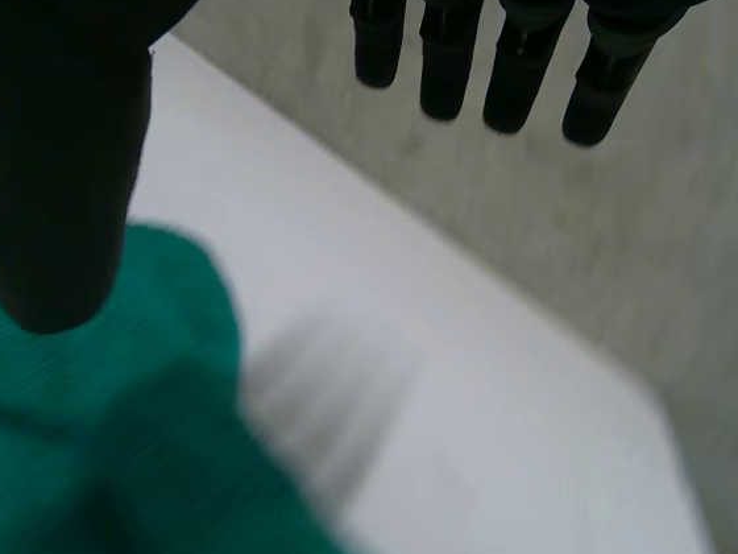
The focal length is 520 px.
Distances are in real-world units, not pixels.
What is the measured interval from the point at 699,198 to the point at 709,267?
0.264ft

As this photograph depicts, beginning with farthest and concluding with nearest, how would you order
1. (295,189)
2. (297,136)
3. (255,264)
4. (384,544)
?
(297,136), (295,189), (255,264), (384,544)

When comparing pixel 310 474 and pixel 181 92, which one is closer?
pixel 310 474

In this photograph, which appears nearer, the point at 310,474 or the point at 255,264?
the point at 310,474

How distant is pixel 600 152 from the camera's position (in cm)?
59.2

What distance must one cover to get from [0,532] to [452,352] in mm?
343

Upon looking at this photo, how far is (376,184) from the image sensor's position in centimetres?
69.2

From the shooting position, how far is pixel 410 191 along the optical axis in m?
0.68

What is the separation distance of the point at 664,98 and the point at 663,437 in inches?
14.45

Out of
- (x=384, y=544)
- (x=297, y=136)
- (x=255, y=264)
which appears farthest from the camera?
(x=297, y=136)

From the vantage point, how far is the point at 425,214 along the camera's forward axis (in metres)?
0.69

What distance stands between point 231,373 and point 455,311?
0.28 metres

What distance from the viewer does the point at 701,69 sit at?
1.764ft

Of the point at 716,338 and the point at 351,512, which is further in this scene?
the point at 716,338

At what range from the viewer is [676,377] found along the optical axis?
0.65m

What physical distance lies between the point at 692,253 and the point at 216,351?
0.55 meters

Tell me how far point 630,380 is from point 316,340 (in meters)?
0.48

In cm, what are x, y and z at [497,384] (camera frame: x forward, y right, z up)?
(45.6, 11.2, -9.4)

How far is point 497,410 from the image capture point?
421 millimetres

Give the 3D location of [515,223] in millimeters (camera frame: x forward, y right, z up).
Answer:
(650, 182, 66)

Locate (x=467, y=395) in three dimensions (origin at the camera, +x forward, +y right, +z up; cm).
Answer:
(41.5, 7.8, -9.4)

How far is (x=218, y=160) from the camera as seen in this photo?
489 millimetres

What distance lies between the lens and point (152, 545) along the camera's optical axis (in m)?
0.21
